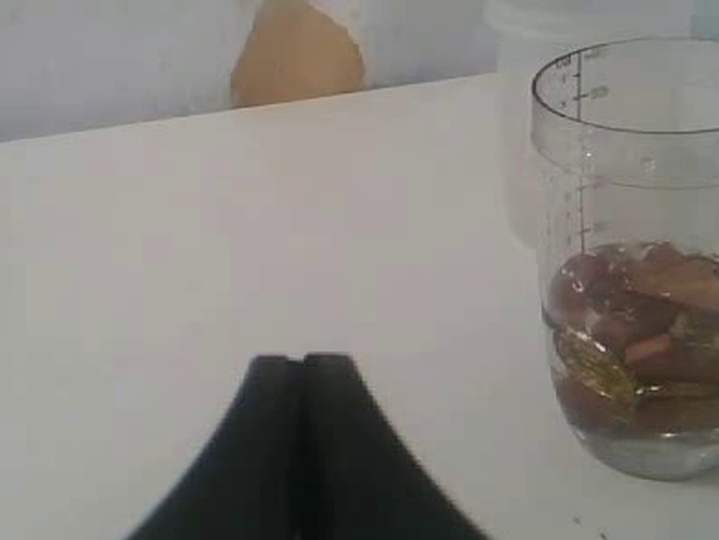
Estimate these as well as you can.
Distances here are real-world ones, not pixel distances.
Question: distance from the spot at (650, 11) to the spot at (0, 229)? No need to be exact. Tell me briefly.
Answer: About 408 mm apart.

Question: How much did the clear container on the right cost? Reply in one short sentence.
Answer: The photo doesn't show what the container cost, so I can't tell.

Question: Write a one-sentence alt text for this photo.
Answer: A clear container partly filled with reddish-brown items stands on a white surface, with dark gripper fingers at the bottom.

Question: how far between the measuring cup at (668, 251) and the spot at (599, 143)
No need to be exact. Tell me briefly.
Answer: ~44 mm

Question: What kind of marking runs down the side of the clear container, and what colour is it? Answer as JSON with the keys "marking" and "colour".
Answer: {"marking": "graduated measuring scale", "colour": "black"}

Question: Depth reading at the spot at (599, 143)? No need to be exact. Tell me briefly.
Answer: About 285 mm.

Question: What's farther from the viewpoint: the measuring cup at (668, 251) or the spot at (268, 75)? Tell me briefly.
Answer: The spot at (268, 75) is more distant.

